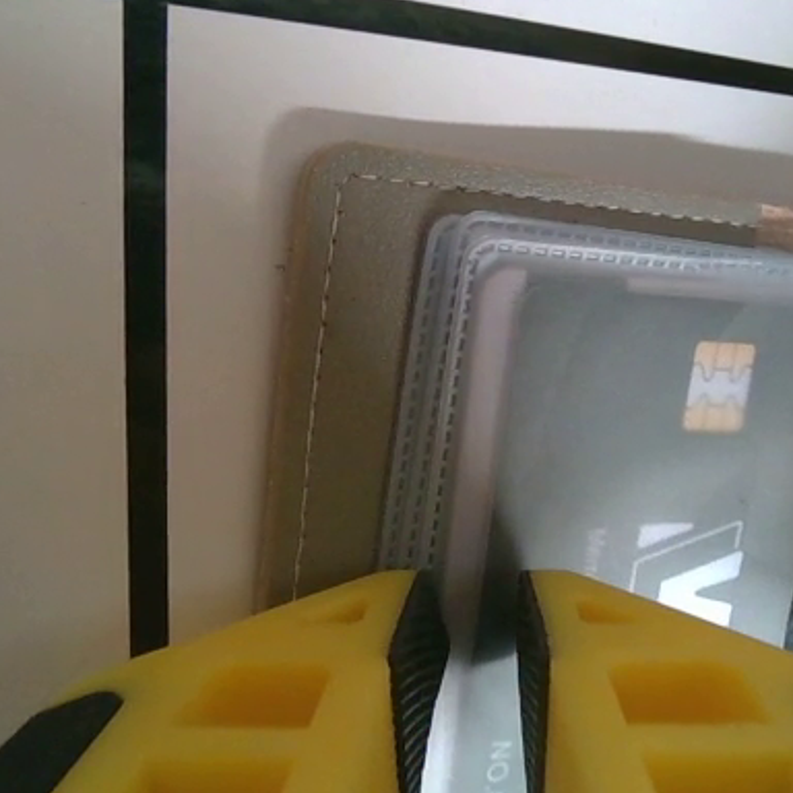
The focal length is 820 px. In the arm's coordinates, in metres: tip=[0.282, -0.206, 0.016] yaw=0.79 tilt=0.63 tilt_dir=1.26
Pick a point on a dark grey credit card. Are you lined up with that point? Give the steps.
Dark grey credit card: pixel (690, 426)
Spot straight below the gripper: (471, 605)
Offset right in the picture ≈ 0.030 m
Offset up in the picture ≈ 0.018 m
Picture right, in the arm's axes = (cos(yaw), sin(yaw)) = (cos(0.79), sin(0.79)) = (0.704, 0.710)
Picture up, in the arm's axes = (-sin(yaw), cos(yaw)) = (-0.710, 0.704)
Move = offset right × picture right + offset up × picture up = 0.030 × (0.704, 0.710) + 0.018 × (-0.710, 0.704) = (0.008, 0.034) m
New position = tip + move = (0.282, -0.206) + (0.008, 0.034) = (0.290, -0.172) m
Distance to move = √(0.008² + 0.034²) = 0.035 m
Lined up (within 0.02 m)? 0.035 ≥ 0.02, so no
